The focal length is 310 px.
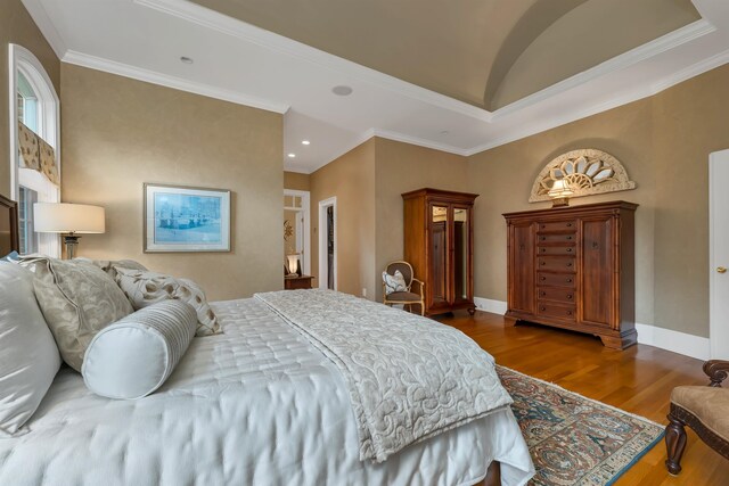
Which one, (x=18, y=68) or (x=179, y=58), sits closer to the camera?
(x=18, y=68)

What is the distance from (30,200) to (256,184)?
190 cm

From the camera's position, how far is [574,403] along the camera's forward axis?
2.09 metres

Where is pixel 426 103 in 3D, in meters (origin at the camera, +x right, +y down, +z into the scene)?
(0.77, -1.73, 3.79)

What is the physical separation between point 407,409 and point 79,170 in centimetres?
358

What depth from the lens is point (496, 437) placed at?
1.29 m

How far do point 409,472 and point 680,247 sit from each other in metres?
3.79

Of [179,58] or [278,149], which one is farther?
[278,149]

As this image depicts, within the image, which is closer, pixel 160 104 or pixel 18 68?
pixel 18 68

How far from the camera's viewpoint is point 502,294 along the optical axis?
4852 millimetres

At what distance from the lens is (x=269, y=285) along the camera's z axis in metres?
3.77

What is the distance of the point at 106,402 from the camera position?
0.83 meters

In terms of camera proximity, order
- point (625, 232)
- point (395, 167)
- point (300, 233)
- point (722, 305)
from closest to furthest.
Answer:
point (722, 305), point (625, 232), point (395, 167), point (300, 233)

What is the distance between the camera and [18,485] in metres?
0.66

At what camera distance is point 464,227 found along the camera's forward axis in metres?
4.86

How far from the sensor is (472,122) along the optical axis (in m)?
4.34

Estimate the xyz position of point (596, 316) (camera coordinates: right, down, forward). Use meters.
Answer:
(2.54, 0.81, 3.35)

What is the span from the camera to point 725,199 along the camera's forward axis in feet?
9.19

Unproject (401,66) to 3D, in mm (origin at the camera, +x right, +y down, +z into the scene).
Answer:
(421, -2006, 3479)

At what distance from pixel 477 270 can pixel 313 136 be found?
3.55m

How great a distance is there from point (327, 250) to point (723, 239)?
5.46m

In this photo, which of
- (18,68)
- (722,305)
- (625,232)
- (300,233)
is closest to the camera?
(18,68)

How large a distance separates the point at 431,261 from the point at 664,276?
8.32 ft
